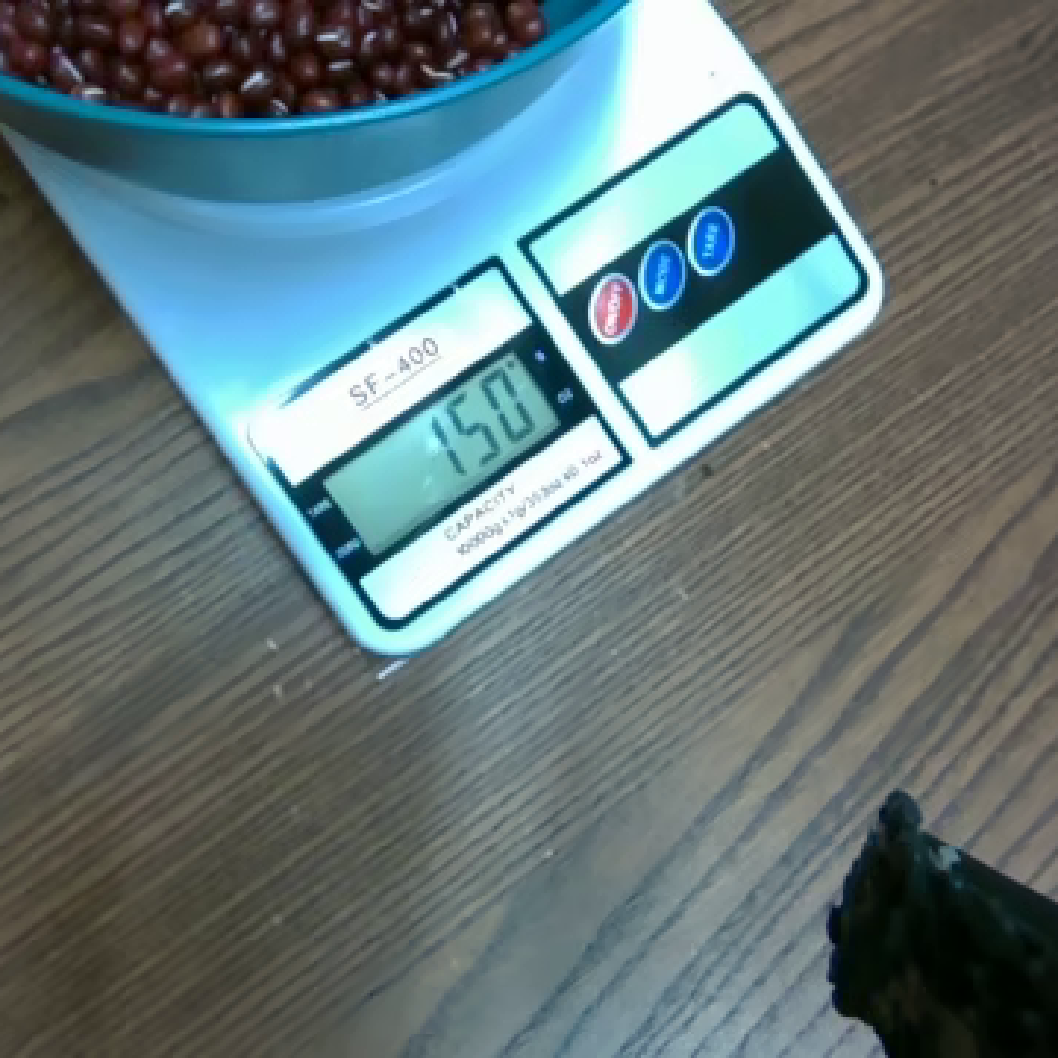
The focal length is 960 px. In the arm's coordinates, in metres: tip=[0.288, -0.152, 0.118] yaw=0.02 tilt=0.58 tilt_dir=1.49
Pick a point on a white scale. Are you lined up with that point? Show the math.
White scale: at (462, 342)
Where the gripper would land: (371, 743)
Offset right in the image ≈ 0.018 m
Offset up in the image ≈ 0.090 m
Image right, in the arm's axes = (cos(yaw), sin(yaw)) = (cos(0.02), sin(0.02)) = (1.000, 0.020)
Image up, in the arm's axes = (-sin(yaw), cos(yaw)) = (-0.020, 1.000)
Move = offset right × image right + offset up × image up = 0.018 × (1.000, 0.020) + 0.090 × (-0.020, 1.000) = (0.016, 0.090) m
New position = tip + move = (0.288, -0.152) + (0.016, 0.090) = (0.304, -0.062) m
Distance to move = √(0.016² + 0.090²) = 0.091 m
Lined up (within 0.02 m)? 0.091 ≥ 0.02, so no
